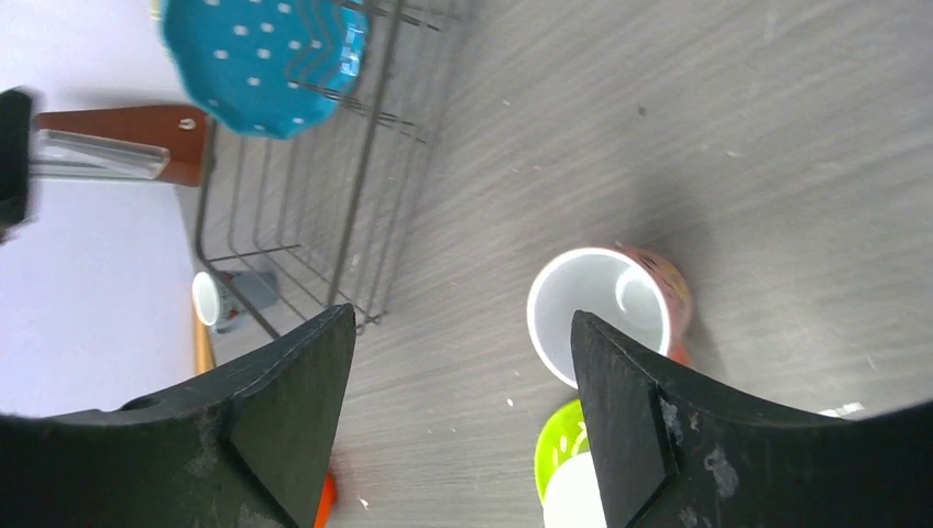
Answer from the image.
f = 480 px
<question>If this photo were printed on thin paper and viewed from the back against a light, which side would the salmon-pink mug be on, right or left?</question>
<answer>Left</answer>
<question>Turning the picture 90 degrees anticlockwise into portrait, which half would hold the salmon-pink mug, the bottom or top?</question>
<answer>Top</answer>
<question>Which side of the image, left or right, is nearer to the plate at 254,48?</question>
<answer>Left</answer>
